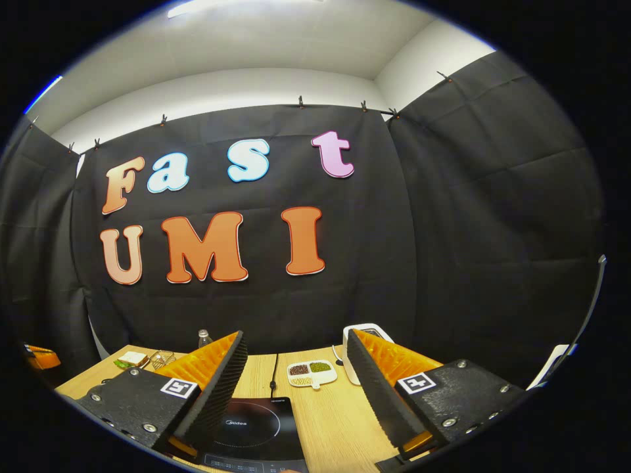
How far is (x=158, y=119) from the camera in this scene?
0.868 m

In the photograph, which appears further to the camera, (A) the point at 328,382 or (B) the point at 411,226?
(B) the point at 411,226

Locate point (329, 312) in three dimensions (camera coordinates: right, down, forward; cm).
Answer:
(6.8, 37.4, 86.7)

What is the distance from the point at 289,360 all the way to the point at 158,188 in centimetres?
101.8

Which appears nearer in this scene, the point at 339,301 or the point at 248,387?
the point at 248,387

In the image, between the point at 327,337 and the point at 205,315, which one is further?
the point at 327,337

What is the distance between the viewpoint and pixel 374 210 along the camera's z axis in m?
0.936

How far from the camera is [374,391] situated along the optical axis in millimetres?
76

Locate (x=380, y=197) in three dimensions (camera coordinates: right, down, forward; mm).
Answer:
(308, -208, 949)

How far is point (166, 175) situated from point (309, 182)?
2.239 feet

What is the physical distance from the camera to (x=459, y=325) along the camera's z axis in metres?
0.639

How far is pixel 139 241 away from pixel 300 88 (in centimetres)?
149.6

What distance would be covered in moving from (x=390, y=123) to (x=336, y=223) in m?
0.864

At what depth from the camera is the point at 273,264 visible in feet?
2.751

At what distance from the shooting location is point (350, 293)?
2.931 feet

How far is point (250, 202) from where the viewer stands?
844 mm

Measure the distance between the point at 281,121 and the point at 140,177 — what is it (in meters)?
0.795

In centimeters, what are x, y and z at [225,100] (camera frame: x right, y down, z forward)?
(-54.9, -102.2, 101.1)

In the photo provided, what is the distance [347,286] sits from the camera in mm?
892

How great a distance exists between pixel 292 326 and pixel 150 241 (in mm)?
765

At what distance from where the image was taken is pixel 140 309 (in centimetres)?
67.0
